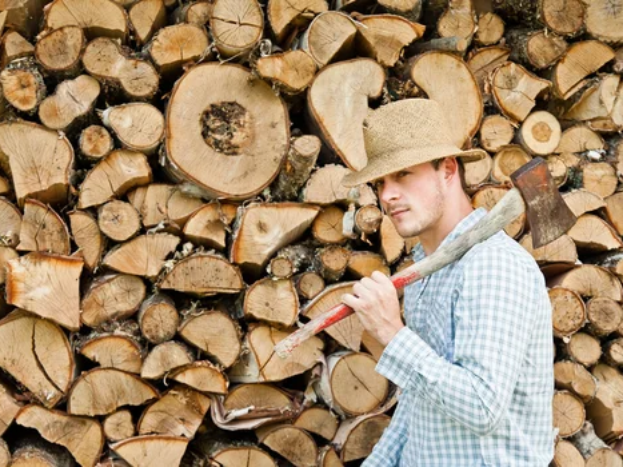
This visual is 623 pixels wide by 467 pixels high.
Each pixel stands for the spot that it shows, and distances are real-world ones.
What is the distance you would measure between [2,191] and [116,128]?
0.54m

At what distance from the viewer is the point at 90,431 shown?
3006mm

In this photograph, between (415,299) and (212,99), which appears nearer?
(415,299)

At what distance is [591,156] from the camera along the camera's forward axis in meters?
3.52

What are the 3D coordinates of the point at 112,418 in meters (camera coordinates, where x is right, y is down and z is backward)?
(-0.78, 0.73, -3.01)

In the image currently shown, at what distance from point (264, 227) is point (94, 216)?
0.68 metres

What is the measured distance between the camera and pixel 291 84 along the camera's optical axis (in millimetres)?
3022

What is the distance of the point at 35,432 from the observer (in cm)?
315

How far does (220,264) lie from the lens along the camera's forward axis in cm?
303

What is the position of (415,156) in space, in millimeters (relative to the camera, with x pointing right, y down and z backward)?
(293, -216, -2166)

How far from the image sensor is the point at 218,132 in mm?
3027

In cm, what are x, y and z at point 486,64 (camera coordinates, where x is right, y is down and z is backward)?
(78, -75, -343)

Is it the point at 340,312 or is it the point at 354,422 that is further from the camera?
the point at 354,422

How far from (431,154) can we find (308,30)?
113 cm

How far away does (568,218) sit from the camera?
249 centimetres

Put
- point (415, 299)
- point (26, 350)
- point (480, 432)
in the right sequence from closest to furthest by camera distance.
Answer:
point (480, 432)
point (415, 299)
point (26, 350)

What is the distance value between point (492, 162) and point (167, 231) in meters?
1.43

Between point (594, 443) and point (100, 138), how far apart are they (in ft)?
7.99

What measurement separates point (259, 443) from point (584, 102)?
2.12m

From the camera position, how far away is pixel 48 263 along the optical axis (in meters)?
2.90

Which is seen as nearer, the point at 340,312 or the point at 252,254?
the point at 340,312

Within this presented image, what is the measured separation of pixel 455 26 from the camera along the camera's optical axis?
3.32 metres

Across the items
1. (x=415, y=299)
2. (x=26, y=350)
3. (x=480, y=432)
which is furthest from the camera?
(x=26, y=350)
